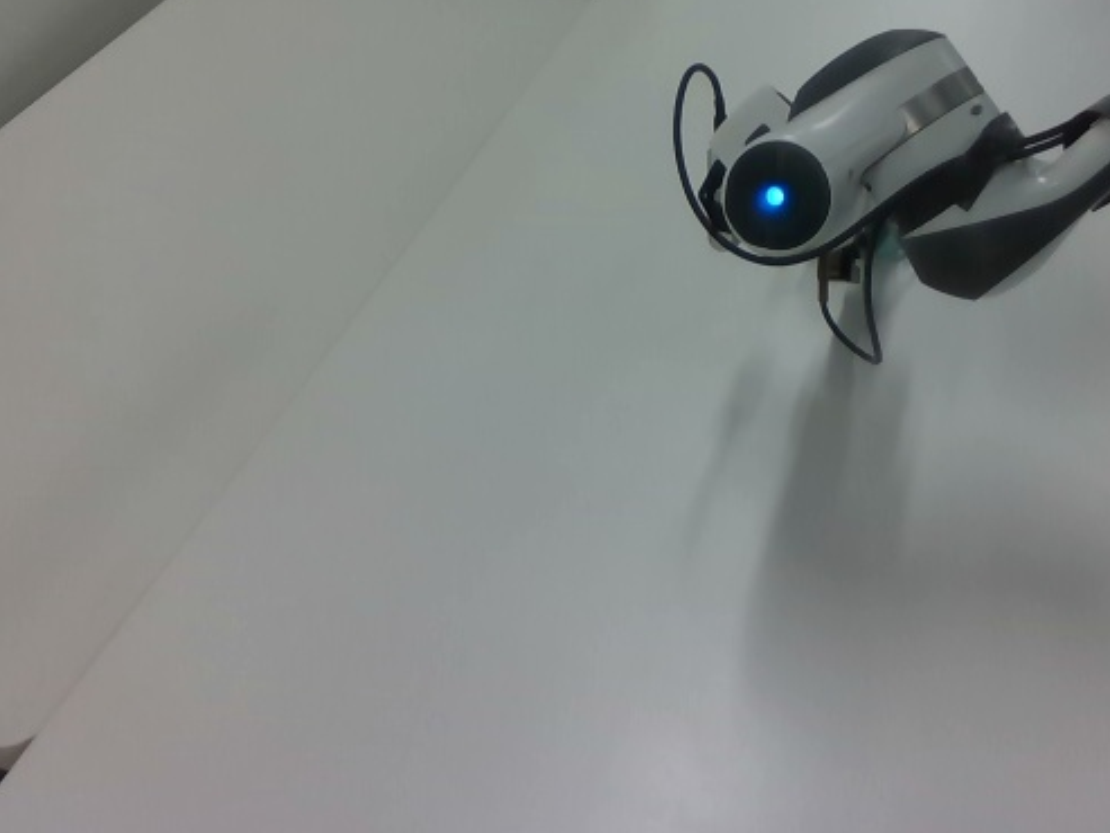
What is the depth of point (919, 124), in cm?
84.2
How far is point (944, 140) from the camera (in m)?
0.838
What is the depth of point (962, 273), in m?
0.845
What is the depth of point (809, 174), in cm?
83.2
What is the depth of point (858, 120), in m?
0.841
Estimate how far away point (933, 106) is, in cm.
84.1
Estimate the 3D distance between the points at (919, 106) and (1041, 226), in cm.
10.3
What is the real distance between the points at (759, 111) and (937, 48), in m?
0.167
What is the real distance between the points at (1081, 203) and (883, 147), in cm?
12.2
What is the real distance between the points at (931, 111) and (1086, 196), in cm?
10.5
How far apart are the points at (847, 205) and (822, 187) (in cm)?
3.3
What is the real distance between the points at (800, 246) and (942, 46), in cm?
15.4
